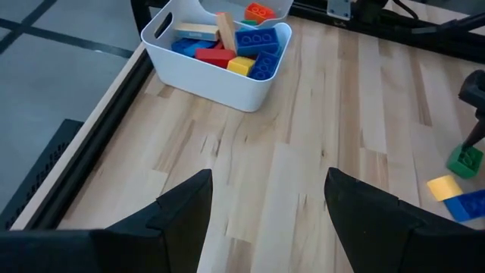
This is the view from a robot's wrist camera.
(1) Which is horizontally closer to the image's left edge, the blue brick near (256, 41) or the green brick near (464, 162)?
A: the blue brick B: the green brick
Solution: A: the blue brick
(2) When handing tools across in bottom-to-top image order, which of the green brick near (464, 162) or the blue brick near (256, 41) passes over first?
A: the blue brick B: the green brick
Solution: B: the green brick
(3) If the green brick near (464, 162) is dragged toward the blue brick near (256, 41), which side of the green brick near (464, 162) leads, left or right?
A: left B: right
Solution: A: left
